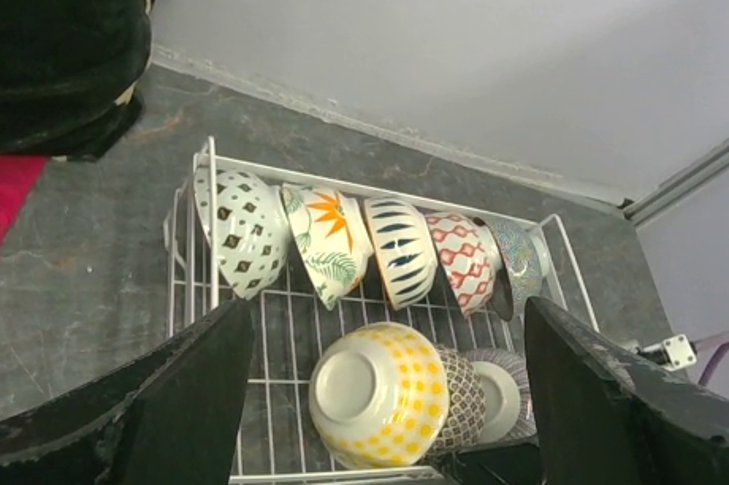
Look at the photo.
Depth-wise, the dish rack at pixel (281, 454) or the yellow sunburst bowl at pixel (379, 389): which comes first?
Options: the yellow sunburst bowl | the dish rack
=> the yellow sunburst bowl
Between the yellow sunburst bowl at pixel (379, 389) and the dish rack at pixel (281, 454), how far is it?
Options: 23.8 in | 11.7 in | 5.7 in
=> 5.7 in
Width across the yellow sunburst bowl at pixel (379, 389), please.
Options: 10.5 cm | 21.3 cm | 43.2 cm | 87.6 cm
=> 10.5 cm
